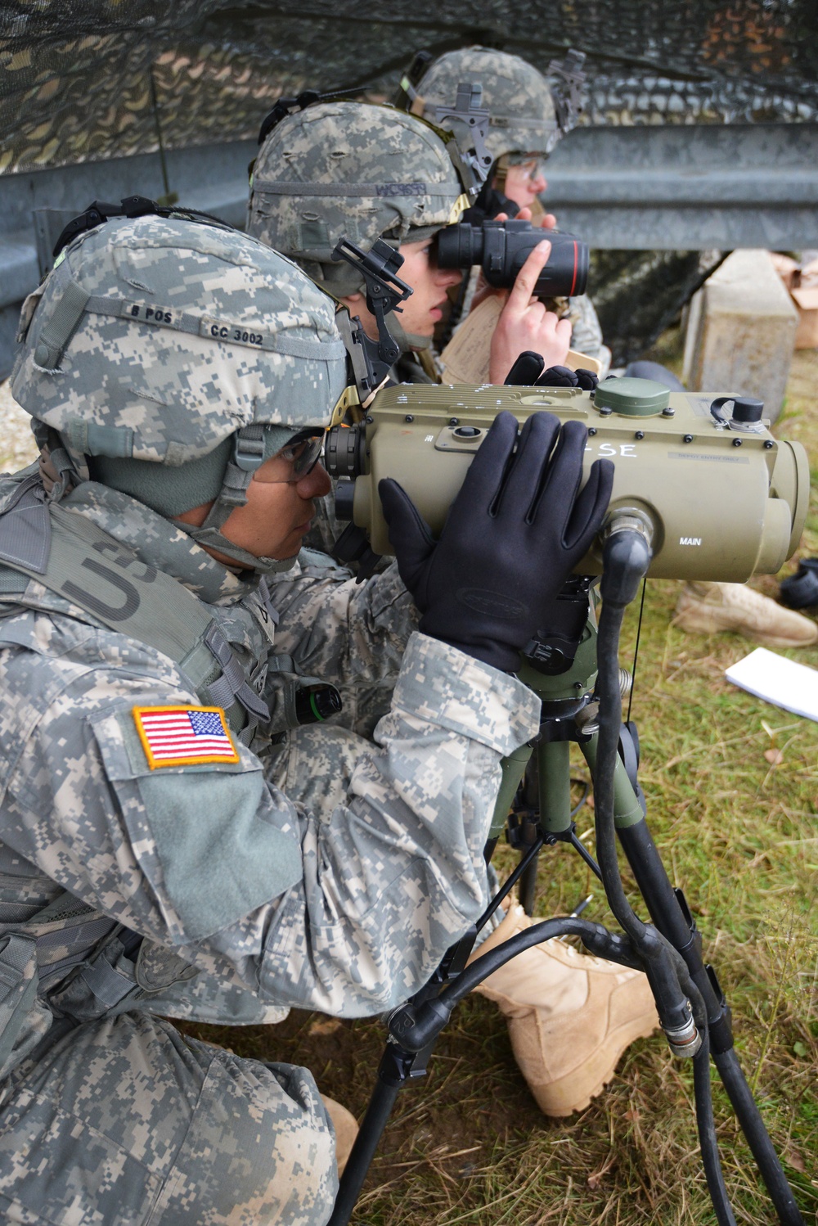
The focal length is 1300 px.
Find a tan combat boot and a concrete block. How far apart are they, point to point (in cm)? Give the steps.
Tan combat boot: pixel (564, 1016), depth ≈ 136.2 cm
Concrete block: pixel (742, 331), depth ≈ 284.2 cm
Difference in the image plane ≈ 118.5 cm
Depth difference = 284.2 - 136.2 = 148.0 cm
Straight-line distance = √(difference in the image plane² + depth difference²) = √(118.5² + 148.0²) = 189.6 cm
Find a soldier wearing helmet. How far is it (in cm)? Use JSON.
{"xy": [365, 207], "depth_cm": 147.0}
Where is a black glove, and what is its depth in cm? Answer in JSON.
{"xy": [501, 538], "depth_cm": 94.8}
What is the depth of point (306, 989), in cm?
93.8
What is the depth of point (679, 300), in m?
3.38
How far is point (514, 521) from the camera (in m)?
0.95
